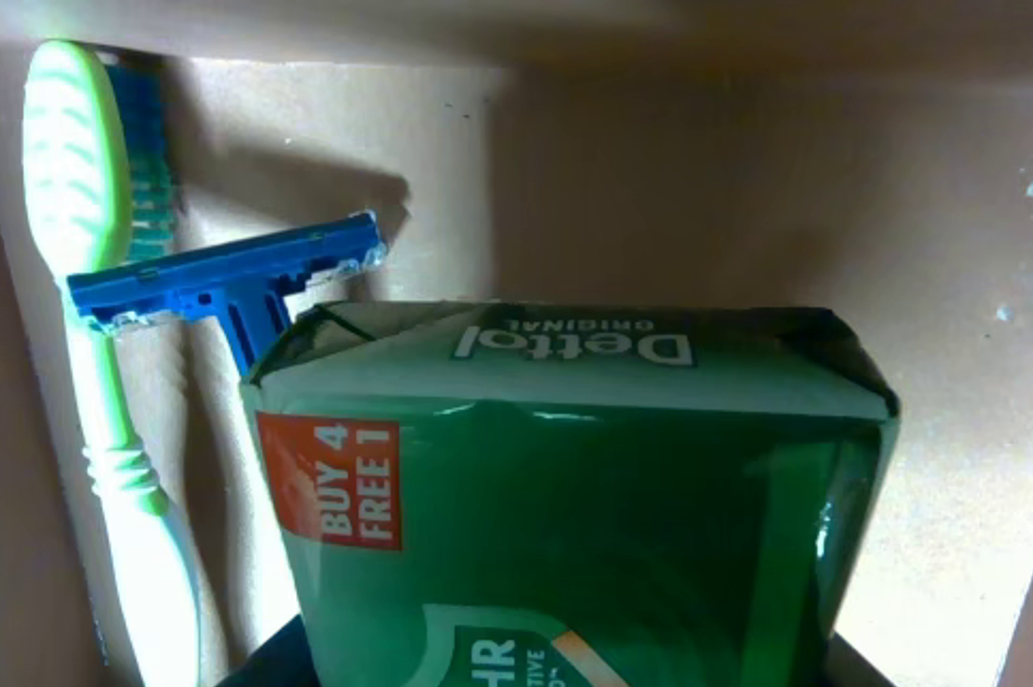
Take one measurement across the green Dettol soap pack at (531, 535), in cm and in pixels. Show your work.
True size ≈ 4.9 cm
Edge pixels: (282, 535), (861, 535)
Size in the image = 861 − 282 = 579 px
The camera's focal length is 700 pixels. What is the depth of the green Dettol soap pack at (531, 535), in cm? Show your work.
Depth = focal length × true size / size in the image = 700 × 4.9 / 579 = 5.9 cm
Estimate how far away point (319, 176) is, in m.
0.110
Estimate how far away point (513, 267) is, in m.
0.114
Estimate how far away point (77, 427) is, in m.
0.128
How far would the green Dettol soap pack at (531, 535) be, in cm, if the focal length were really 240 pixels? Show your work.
Depth = focal length × true size / size in the image = 240 × 4.9 / 579 = 2.0 cm
